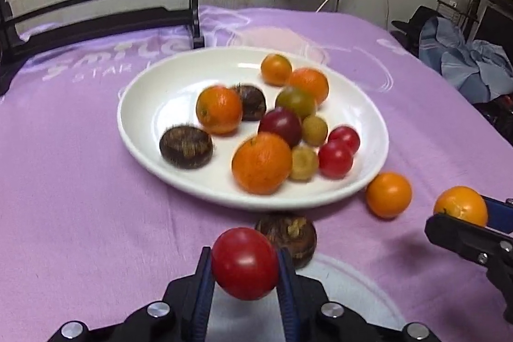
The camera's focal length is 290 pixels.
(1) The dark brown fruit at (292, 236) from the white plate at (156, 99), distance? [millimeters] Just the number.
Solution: 200
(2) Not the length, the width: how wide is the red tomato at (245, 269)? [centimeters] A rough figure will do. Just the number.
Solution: 3
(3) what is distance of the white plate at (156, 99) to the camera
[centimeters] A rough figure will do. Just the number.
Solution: 28
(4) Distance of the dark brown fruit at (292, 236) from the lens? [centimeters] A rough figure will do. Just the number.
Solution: 18
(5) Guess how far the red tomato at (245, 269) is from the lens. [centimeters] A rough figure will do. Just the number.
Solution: 11
